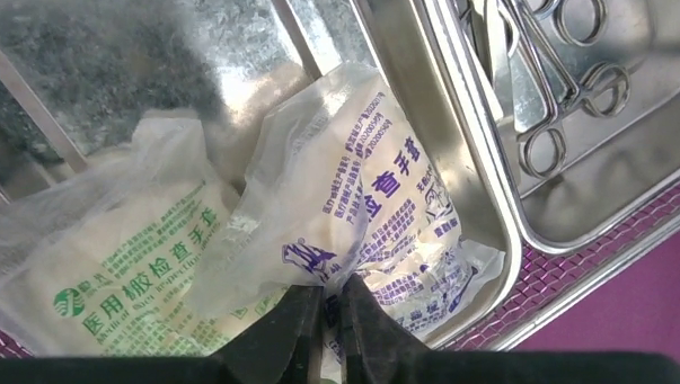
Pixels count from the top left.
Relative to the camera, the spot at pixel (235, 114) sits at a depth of 0.181 meters.
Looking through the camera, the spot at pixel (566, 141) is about 0.238 meters away.
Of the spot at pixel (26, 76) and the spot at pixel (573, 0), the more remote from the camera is the spot at pixel (573, 0).
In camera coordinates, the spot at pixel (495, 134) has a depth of 0.174 meters.
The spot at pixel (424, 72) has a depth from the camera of 0.177 meters.
